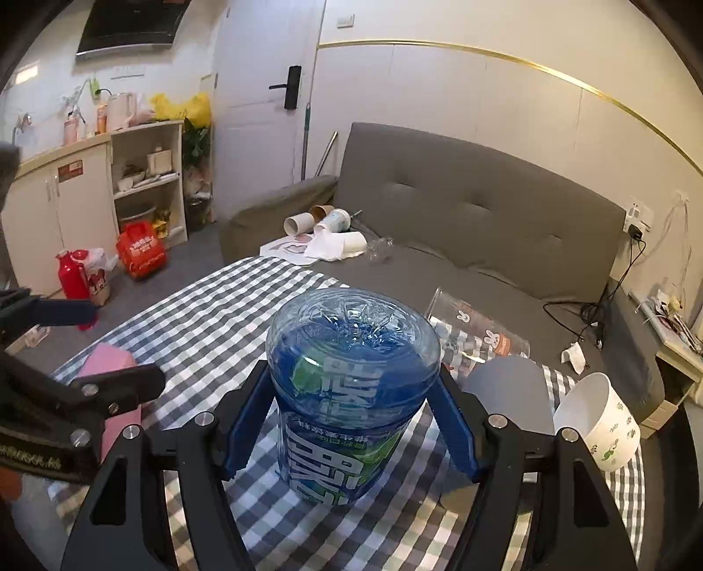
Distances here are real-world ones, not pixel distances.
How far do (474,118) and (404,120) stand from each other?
0.958 feet

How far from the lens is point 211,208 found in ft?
5.843

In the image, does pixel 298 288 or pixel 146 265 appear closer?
pixel 298 288

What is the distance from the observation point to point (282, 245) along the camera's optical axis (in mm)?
875

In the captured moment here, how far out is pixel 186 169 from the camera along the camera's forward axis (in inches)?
57.61

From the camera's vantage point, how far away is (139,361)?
0.186 m

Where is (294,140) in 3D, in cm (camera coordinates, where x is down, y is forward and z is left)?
(-79.6, 121.4, 29.4)

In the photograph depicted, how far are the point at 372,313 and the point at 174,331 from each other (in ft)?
0.728

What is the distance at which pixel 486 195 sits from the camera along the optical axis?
818 mm

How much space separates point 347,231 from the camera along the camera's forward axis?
3.380 feet

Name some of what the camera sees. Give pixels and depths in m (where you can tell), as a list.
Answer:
- white bowl (598, 422)
- blue plastic cup (352, 387): 0.079 m
- checkered table (211, 316): 0.253 m

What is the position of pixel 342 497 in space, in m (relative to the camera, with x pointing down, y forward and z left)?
(0.106, 0.113, 0.005)

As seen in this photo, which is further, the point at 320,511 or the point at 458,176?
the point at 458,176

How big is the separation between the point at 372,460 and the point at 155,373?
0.107 metres

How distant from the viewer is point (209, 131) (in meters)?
1.416

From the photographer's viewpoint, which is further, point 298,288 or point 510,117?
point 510,117

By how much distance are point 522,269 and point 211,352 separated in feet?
3.123

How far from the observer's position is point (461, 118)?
0.819 metres
